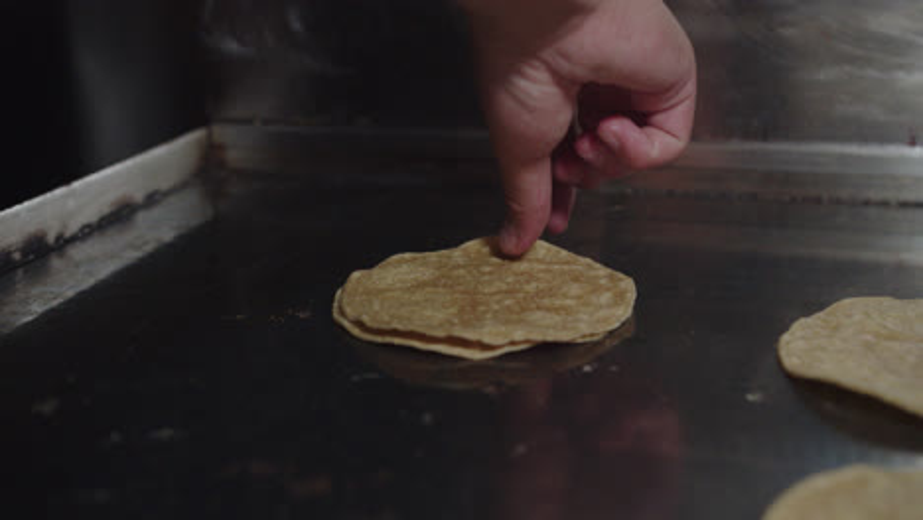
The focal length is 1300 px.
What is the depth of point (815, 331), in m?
0.60
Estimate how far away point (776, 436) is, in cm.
53.1
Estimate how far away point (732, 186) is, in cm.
81.5
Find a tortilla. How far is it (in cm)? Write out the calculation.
Pixel: (484, 302)
Opposite edges: (334, 302), (634, 298)
Span in the image = √((634 - 334)² + (302 - 298)²) = 300 px
Actual span ≈ 14.5 cm
Depth = focal length × actual span / span in the image = 1300 × 14.5 / 300 = 62.8 cm
